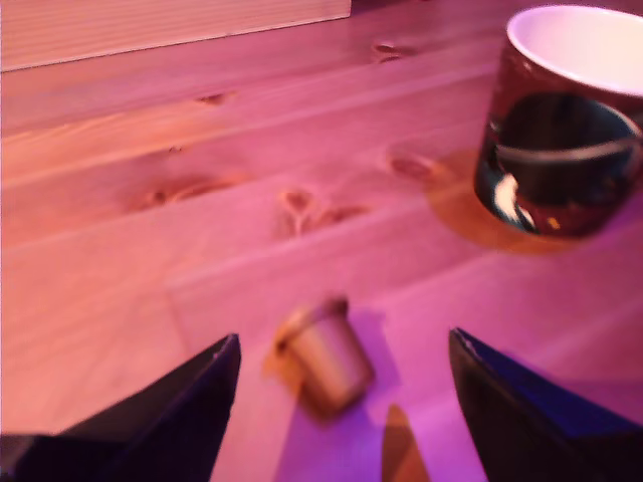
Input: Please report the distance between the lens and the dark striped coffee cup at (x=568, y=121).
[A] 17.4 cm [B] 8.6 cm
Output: A
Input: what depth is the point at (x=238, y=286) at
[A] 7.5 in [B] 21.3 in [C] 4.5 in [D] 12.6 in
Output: A
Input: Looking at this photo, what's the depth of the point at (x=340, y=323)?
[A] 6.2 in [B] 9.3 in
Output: A
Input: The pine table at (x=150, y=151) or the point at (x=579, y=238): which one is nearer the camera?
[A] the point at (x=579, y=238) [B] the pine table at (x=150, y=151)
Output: A
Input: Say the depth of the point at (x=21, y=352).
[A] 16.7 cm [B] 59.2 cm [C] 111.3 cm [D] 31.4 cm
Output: A
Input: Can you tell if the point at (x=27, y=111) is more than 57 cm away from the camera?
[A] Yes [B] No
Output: B
